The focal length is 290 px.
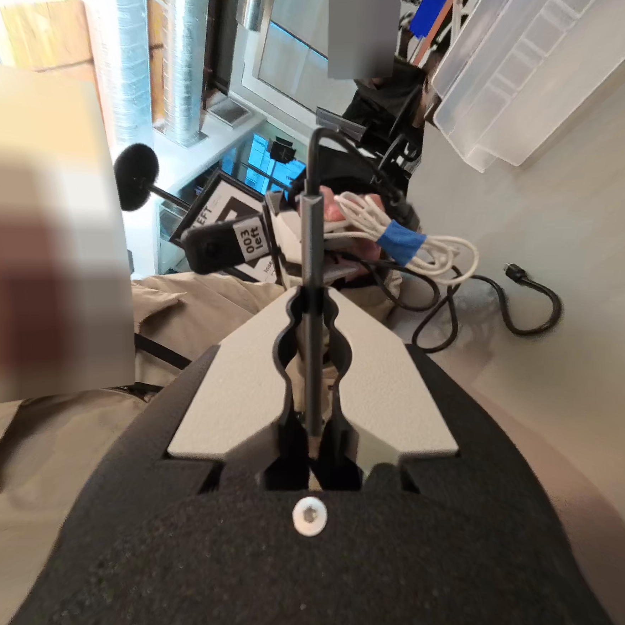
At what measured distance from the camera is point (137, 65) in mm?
2522

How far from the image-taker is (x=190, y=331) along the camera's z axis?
0.424 meters

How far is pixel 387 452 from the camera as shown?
63 millimetres

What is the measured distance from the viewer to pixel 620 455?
11.3cm

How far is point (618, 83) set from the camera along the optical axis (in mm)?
217

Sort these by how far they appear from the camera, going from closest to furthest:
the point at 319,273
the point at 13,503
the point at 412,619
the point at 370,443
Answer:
the point at 412,619 → the point at 370,443 → the point at 319,273 → the point at 13,503

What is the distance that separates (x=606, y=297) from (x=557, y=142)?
182mm

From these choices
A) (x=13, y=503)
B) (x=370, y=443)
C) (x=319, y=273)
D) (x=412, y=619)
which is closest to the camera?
(x=412, y=619)

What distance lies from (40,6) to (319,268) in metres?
3.739

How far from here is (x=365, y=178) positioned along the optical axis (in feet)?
4.738

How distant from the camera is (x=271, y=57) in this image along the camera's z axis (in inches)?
178.49

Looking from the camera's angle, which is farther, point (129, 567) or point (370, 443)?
point (370, 443)

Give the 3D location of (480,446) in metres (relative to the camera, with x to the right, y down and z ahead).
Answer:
(0.038, 0.030, 0.064)

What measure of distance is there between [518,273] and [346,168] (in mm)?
1447

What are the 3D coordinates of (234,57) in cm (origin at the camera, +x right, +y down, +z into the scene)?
(-117.7, -386.8, 445.4)

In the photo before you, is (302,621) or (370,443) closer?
(302,621)

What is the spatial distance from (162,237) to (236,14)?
115.79 inches

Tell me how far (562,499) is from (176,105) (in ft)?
13.957

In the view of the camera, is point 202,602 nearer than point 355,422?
Yes

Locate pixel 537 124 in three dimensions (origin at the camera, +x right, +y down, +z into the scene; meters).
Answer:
(0.204, -0.170, 0.261)

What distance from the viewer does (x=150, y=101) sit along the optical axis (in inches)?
111.55

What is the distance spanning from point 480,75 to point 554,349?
232 millimetres

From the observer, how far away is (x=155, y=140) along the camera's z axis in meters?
3.484
